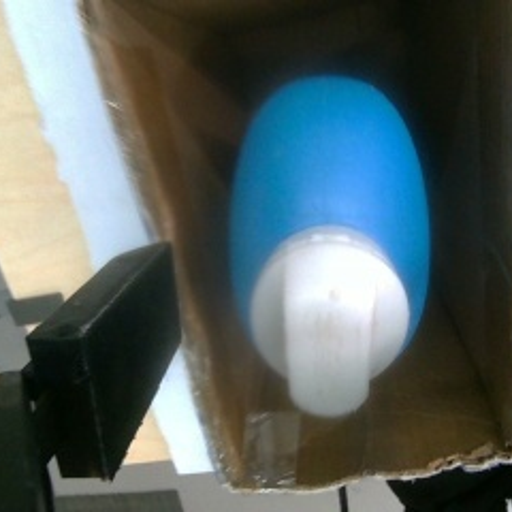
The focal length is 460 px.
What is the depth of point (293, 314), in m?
0.088
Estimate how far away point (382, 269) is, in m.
0.092
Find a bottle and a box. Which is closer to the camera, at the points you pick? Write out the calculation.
Bottle: at (329, 208), depth: about 10.6 cm
Box: at (195, 56), depth: about 17.0 cm
Compare the depths: 10.6 < 17.0
Answer: bottle
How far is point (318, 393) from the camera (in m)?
0.090
